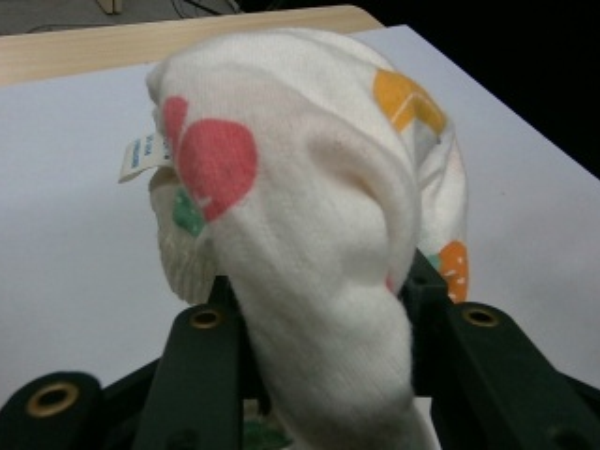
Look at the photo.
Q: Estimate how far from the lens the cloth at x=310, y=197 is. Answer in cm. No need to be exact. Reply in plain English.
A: Looking through the camera, the cloth at x=310, y=197 is about 6 centimetres away.
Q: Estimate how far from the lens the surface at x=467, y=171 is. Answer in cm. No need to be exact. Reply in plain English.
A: Looking through the camera, the surface at x=467, y=171 is about 43 centimetres away.
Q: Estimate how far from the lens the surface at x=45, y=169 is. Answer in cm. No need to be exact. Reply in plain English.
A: Looking through the camera, the surface at x=45, y=169 is about 29 centimetres away.
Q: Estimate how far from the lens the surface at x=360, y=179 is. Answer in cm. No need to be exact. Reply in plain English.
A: Looking through the camera, the surface at x=360, y=179 is about 7 centimetres away.
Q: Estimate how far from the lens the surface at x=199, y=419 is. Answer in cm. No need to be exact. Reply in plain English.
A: Looking through the camera, the surface at x=199, y=419 is about 5 centimetres away.
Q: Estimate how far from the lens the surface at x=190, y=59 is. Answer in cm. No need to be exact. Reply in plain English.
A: Looking through the camera, the surface at x=190, y=59 is about 7 centimetres away.
